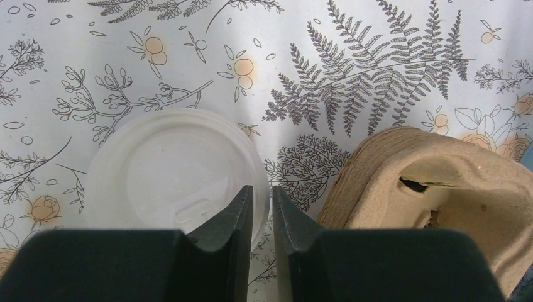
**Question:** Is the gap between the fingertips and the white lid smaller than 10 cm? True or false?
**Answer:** True.

